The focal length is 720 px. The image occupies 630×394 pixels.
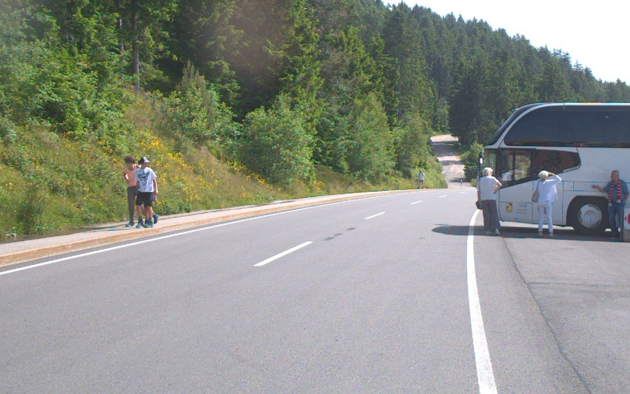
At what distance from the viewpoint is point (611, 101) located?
18.6 metres

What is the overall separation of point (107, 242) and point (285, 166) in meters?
23.6

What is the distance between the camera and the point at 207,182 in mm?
29164

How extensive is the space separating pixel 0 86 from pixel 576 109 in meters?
16.8

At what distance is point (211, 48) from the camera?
1680 inches

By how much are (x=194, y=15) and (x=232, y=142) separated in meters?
9.59

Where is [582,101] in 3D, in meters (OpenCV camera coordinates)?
(7.28, -2.46, 19.13)

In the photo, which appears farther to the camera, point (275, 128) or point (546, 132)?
point (275, 128)

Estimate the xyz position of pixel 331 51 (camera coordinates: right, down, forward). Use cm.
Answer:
(153, -1310, 6750)

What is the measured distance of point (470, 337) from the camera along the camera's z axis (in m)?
6.69

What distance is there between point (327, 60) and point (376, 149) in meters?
8.41

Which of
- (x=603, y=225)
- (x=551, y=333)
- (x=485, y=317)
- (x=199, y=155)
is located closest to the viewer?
(x=551, y=333)

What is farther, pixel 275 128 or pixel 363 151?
pixel 363 151

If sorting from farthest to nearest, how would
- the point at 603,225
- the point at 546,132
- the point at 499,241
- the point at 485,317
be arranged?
the point at 546,132, the point at 603,225, the point at 499,241, the point at 485,317

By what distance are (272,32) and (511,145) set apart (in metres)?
30.1

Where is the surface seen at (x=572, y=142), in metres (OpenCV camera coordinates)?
(6.78, -1.36, 18.55)

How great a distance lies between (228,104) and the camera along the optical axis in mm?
43818

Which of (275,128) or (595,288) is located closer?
(595,288)

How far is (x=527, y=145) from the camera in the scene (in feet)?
62.4

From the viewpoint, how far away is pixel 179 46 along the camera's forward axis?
142 feet

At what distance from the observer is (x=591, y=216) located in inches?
732

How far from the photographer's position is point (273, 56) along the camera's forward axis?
4456cm

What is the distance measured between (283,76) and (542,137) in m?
28.8
